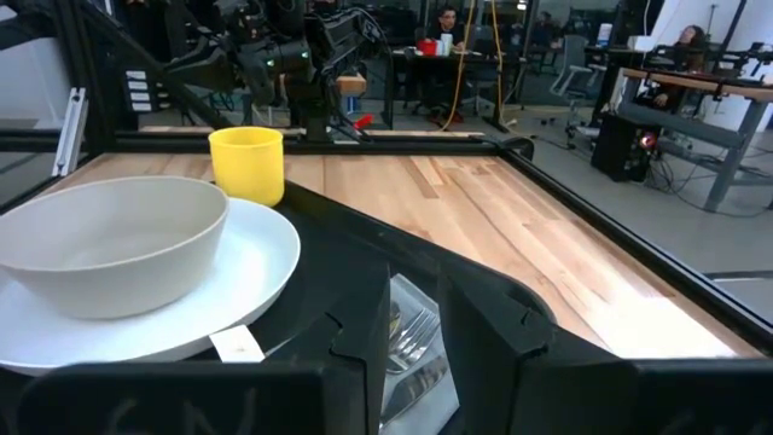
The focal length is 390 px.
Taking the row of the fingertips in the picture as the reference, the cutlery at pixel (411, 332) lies below it.
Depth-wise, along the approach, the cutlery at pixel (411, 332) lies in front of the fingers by 16.3 cm.
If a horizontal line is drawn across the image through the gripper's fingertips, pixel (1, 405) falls below it.
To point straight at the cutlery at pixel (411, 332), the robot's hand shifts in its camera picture down.
